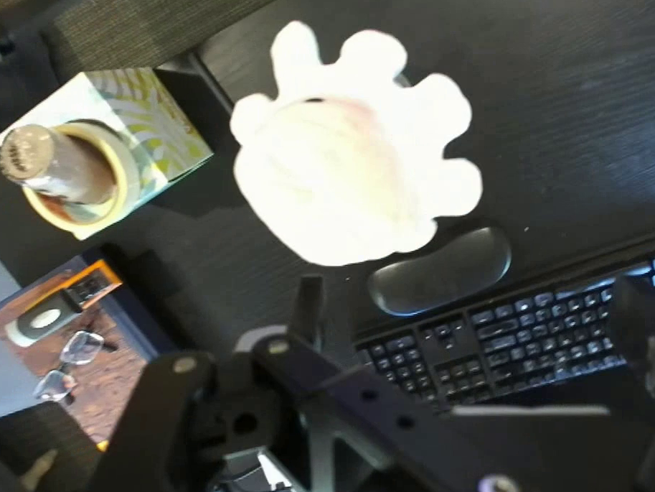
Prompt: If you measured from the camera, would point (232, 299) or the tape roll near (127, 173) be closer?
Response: the tape roll near (127, 173)

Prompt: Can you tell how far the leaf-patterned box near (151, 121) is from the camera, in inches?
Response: roughly 20.4 inches

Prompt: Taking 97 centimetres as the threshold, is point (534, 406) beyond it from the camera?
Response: nope

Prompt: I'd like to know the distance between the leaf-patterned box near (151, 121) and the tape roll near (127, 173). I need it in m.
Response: roughly 0.075 metres

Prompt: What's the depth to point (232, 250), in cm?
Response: roughly 65.0 centimetres

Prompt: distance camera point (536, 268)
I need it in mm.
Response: roughly 610 millimetres

